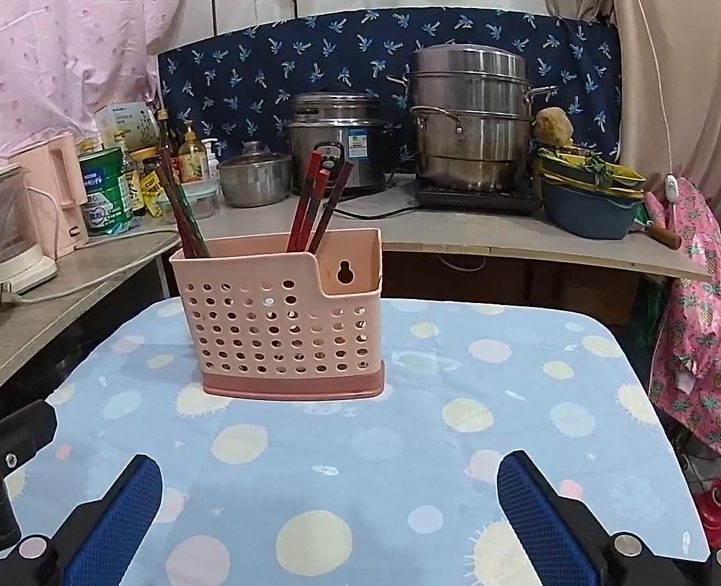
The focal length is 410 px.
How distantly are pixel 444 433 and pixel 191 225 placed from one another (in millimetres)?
306

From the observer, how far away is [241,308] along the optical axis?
0.356m

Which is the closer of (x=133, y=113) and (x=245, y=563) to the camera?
(x=245, y=563)

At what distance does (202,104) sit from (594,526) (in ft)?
4.788

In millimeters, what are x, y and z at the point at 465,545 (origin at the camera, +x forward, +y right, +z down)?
(237, 75, 168)

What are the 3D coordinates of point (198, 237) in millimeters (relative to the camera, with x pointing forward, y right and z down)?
(382, -157, -57)

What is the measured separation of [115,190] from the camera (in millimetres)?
832

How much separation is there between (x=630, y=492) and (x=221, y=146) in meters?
1.417

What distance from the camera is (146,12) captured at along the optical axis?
3.139 feet

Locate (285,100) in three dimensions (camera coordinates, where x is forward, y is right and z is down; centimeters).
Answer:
(118.6, -22.0, -60.7)

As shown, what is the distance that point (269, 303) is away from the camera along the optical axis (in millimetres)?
354

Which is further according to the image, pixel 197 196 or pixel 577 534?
pixel 197 196

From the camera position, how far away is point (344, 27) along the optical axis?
1048 millimetres

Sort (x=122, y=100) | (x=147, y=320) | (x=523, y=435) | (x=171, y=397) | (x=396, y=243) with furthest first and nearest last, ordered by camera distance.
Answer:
(x=122, y=100), (x=396, y=243), (x=147, y=320), (x=171, y=397), (x=523, y=435)

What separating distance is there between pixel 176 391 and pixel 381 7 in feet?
4.177

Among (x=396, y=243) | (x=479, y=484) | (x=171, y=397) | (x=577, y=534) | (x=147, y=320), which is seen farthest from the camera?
(x=396, y=243)

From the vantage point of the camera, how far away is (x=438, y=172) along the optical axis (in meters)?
0.893

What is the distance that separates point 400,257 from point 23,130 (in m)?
0.914

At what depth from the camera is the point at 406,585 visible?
0.698 feet

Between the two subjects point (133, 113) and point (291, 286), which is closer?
point (291, 286)

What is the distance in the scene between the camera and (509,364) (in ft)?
1.397

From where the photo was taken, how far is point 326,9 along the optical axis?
1121 mm

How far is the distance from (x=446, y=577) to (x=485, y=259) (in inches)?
25.99
